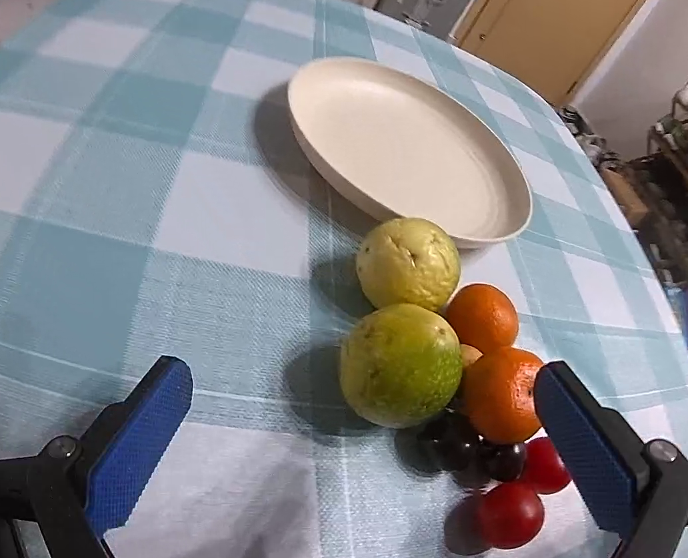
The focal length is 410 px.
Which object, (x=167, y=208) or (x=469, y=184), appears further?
(x=469, y=184)

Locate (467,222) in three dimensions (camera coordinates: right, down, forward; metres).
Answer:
(0.087, -0.039, 0.277)

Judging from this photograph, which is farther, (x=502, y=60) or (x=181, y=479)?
(x=502, y=60)

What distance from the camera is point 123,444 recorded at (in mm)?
74

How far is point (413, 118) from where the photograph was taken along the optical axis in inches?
12.92

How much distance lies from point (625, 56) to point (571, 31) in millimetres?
410

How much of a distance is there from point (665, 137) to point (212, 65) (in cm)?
187.5

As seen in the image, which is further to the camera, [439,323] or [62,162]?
[62,162]

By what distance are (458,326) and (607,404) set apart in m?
0.145

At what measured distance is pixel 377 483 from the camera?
0.508 feet

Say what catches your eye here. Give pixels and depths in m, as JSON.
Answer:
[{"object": "empty cream plate", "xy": [407, 152], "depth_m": 0.297}, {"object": "bench", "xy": [40, 198], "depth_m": 0.160}]

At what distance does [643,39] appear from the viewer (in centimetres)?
166.3

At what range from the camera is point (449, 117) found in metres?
0.341

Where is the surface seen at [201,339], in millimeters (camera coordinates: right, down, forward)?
(-59, 26, 162)

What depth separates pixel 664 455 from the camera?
0.205 ft

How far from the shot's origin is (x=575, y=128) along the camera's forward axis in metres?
1.967

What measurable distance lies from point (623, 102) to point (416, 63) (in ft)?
7.445

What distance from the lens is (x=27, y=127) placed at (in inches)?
6.91
